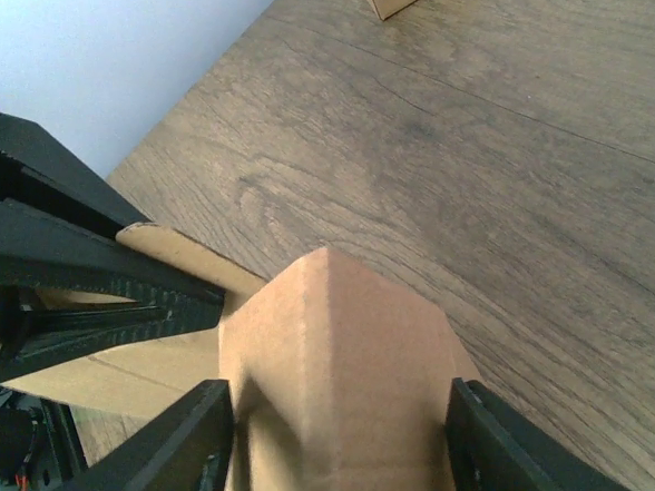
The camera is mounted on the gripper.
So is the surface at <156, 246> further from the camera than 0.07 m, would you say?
Yes.
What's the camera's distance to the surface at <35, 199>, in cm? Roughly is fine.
12 cm.
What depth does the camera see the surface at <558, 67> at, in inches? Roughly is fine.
14 in.
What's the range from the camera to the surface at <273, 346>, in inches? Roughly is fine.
3 in.
